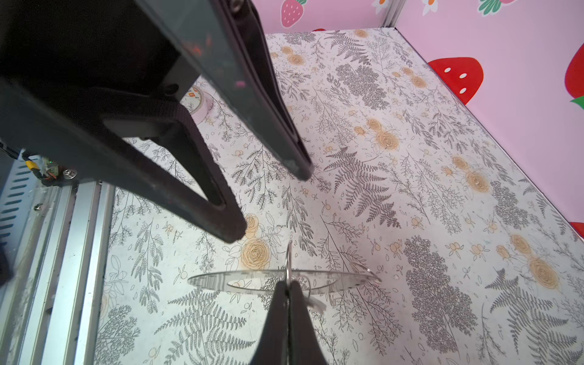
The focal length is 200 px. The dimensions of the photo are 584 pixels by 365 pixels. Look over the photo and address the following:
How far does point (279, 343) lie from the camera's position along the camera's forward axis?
6.2 centimetres

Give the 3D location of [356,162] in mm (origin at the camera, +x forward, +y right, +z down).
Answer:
(368, 122, -25)

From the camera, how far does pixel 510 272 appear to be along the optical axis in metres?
0.302

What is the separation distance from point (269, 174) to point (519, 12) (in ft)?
1.835

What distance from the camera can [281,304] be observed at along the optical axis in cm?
7.7

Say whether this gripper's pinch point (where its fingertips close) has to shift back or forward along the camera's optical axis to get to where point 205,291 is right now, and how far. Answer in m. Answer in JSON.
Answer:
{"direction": "forward", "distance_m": 0.159}

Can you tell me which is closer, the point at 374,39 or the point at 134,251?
the point at 134,251

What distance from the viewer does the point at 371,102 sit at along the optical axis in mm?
451

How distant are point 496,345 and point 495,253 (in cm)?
12.0

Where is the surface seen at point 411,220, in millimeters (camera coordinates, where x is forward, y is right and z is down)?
(325, 195, 64)

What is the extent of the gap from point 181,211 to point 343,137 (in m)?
0.362

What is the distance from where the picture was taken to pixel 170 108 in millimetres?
106

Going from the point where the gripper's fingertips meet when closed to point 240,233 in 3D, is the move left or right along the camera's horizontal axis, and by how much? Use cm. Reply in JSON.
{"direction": "left", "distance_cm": 2.0}

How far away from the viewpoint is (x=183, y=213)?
0.075m

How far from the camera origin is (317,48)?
52.9 centimetres

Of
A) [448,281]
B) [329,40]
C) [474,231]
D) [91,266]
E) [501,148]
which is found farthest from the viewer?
[329,40]

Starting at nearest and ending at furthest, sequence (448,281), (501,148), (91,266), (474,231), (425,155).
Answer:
1. (91,266)
2. (448,281)
3. (474,231)
4. (425,155)
5. (501,148)

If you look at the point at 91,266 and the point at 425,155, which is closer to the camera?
the point at 91,266

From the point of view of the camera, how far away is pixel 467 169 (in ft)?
1.270

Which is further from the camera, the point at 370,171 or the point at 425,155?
the point at 425,155

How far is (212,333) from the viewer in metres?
0.234

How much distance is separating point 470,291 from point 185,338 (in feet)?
1.222

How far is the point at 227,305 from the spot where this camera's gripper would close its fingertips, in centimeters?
19.5

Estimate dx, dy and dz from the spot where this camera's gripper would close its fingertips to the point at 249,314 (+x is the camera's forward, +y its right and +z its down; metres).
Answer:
(0.152, -0.045, 0.104)

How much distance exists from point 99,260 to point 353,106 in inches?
19.03

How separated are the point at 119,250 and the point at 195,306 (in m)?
0.123

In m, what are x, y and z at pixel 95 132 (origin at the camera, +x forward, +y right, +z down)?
(0.065, -0.062, -0.014)
